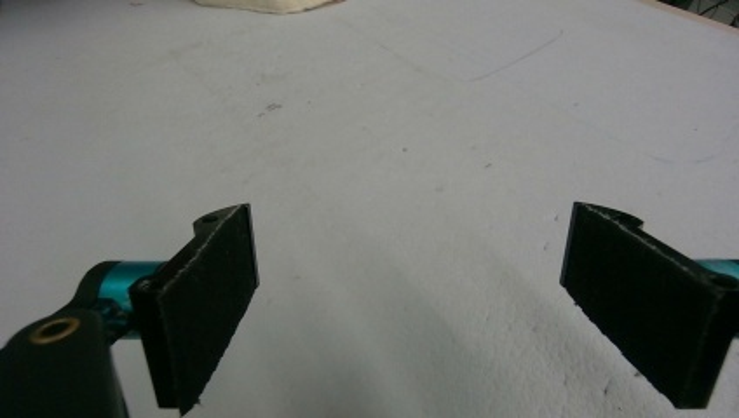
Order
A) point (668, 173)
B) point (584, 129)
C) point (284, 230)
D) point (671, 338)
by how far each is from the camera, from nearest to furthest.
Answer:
point (671, 338), point (284, 230), point (668, 173), point (584, 129)

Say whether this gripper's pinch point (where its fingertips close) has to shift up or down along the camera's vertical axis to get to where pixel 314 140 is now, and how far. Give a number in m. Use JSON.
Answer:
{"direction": "up", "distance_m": 0.043}

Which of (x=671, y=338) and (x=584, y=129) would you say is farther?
(x=584, y=129)

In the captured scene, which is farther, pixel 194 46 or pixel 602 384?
pixel 194 46

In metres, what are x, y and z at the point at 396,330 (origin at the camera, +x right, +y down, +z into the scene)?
(0.010, 0.045, 0.139)

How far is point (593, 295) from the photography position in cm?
8.9

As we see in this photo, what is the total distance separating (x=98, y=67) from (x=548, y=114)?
28.7 centimetres

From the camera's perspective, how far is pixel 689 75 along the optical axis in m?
0.261

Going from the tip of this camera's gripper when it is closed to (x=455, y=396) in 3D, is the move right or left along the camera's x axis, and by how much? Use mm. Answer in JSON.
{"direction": "right", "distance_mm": 20}

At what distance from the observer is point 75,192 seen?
17.7 cm

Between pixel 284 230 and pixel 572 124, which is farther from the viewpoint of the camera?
pixel 572 124

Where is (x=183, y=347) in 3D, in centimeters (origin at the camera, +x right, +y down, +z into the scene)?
(-3.3, 2.5, 6.6)

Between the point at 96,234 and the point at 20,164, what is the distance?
70 millimetres

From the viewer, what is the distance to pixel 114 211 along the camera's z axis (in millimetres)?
170

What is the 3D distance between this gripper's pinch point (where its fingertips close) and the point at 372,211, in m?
0.063

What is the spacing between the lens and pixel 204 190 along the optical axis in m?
0.180

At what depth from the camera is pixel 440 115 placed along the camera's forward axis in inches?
8.74

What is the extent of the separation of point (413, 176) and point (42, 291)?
0.162 meters

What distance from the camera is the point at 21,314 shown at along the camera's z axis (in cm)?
13.7

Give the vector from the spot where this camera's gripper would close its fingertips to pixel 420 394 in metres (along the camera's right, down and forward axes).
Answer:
(0.008, 0.055, 0.013)

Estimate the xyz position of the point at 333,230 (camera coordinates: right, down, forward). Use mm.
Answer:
(-15, 10, 167)

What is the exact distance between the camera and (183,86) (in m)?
0.234

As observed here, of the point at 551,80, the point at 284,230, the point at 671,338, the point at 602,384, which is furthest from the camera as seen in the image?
the point at 551,80

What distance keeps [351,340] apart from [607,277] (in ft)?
0.281

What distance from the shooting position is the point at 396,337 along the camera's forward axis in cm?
13.7

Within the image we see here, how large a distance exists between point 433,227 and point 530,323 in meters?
0.055

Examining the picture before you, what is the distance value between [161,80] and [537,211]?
9.16 inches
